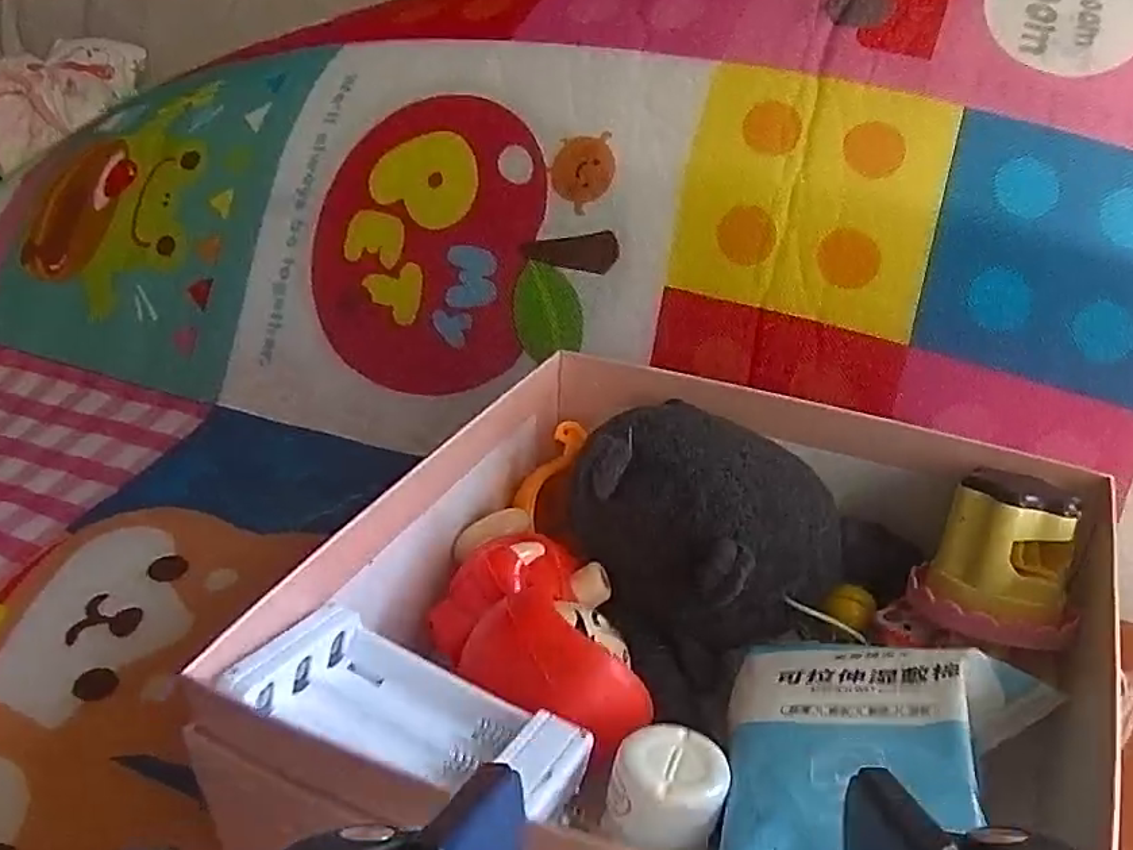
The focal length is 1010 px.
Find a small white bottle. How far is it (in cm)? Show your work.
Position in the image: (674, 780)
Endpoints: (610, 770), (721, 810)
Size in the image = sqrt((721 - 610)**2 + (810 - 770)**2) = 118 px
Physical size ~ 2.6 cm
Distance from the camera = focal length * physical size / size in the image = 1010 * 2.6 / 118 = 22.3 cm
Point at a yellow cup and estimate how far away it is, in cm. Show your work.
Position in the image: (1012, 550)
Endpoints: (988, 620), (1038, 484)
Size in the image = sqrt((1038 - 988)**2 + (620 - 484)**2) = 145 px
Physical size ~ 4.2 cm
Distance from the camera = focal length * physical size / size in the image = 1010 * 4.2 / 145 = 29.3 cm
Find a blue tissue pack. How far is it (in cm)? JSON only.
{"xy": [843, 733], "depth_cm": 23.0}
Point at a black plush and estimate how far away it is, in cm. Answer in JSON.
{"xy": [708, 530], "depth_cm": 27.7}
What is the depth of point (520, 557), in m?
0.28
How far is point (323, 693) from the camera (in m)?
0.23
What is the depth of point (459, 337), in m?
0.41
